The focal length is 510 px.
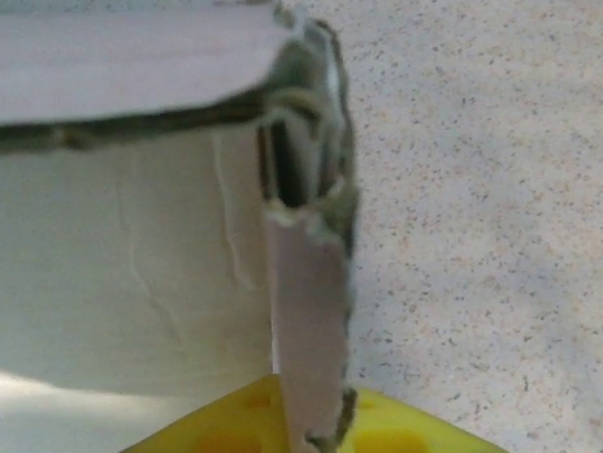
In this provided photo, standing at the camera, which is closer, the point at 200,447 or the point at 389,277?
the point at 200,447

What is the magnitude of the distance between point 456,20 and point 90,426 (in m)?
0.319

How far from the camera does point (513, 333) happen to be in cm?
27.7

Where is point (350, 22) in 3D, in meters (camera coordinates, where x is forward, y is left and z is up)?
(0.315, -0.030, 0.127)

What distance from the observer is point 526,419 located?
0.264 m

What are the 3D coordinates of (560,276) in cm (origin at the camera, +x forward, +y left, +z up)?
(29.6, -15.2, -2.9)

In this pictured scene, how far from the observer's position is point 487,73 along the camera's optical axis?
33.1cm

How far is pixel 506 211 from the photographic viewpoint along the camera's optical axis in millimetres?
300

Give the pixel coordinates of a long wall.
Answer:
(82, 61)

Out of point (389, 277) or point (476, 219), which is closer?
point (389, 277)

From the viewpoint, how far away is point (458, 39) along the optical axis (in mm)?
334

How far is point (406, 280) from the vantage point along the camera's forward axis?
27.1cm

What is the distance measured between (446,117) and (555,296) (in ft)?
0.402

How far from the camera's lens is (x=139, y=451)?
6.7 centimetres

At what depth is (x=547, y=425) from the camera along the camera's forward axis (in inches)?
10.47

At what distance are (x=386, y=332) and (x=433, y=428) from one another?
0.190 metres

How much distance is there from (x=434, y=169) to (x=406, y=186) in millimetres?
23

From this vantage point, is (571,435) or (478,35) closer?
(571,435)
